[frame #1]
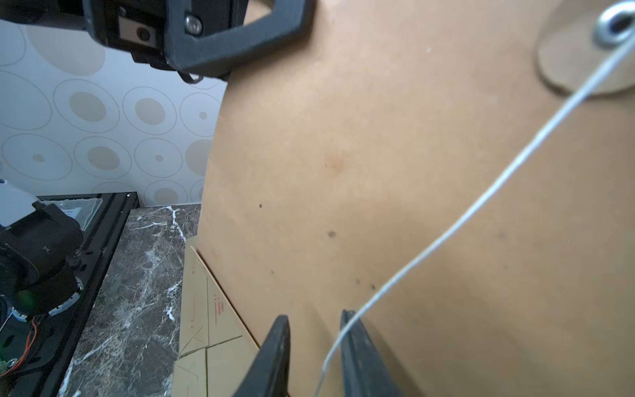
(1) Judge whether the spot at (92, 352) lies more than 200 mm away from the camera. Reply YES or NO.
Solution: YES
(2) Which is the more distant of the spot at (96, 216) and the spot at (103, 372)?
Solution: the spot at (96, 216)
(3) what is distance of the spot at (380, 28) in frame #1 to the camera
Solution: approx. 74 mm
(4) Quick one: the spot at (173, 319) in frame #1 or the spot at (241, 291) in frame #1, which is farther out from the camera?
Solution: the spot at (173, 319) in frame #1
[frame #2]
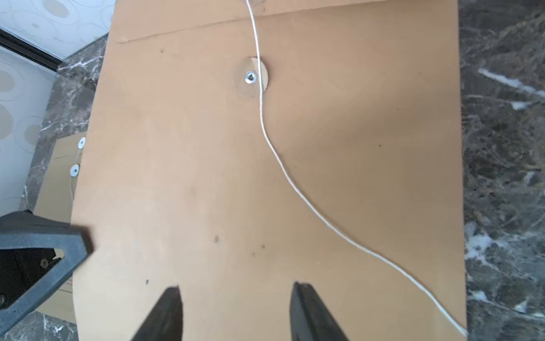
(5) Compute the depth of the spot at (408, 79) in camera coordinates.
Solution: approx. 152 mm
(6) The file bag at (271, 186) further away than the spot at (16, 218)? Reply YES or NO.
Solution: NO
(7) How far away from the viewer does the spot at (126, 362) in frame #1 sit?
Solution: approx. 305 mm
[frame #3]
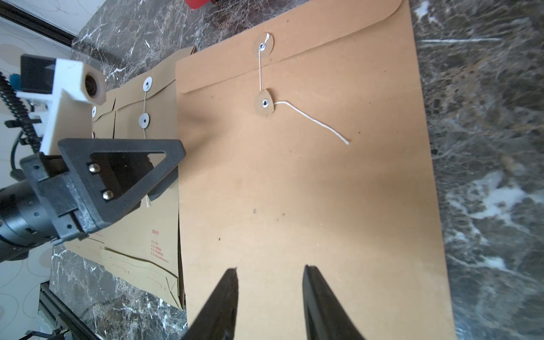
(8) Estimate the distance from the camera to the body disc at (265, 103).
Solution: approx. 192 mm
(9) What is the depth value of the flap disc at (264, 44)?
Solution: approx. 198 mm
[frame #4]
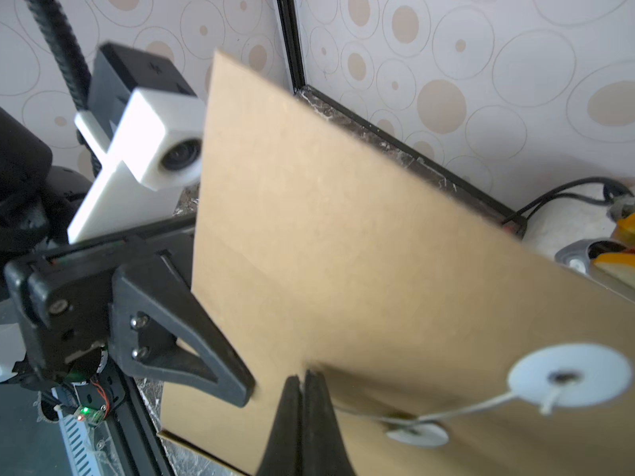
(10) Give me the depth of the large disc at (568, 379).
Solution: approx. 68 mm
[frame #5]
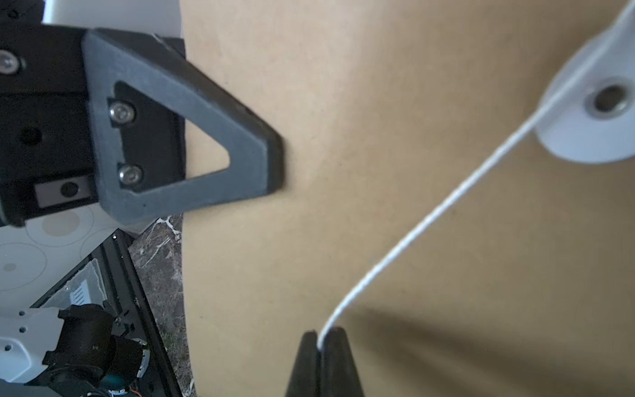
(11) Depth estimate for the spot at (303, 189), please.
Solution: approx. 89 mm
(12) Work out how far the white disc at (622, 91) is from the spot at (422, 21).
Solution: approx. 37 mm
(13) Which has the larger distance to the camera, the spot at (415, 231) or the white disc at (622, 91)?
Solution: the spot at (415, 231)
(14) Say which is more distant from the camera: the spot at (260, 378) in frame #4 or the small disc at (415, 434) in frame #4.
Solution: the spot at (260, 378) in frame #4
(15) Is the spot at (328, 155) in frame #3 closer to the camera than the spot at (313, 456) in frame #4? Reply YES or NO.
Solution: NO
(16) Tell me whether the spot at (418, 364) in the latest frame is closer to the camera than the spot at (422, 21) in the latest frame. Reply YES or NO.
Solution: NO
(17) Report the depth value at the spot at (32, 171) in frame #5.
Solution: approx. 108 mm
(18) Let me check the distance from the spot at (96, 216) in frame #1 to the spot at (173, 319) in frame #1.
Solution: approx. 339 mm
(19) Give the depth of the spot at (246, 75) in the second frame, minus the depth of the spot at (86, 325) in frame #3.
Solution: -224 mm
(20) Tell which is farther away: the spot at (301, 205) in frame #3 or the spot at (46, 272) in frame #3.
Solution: the spot at (46, 272) in frame #3
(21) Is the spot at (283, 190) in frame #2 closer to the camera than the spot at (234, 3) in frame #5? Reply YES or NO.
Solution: NO
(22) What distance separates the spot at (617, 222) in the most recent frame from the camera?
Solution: approx. 60 mm
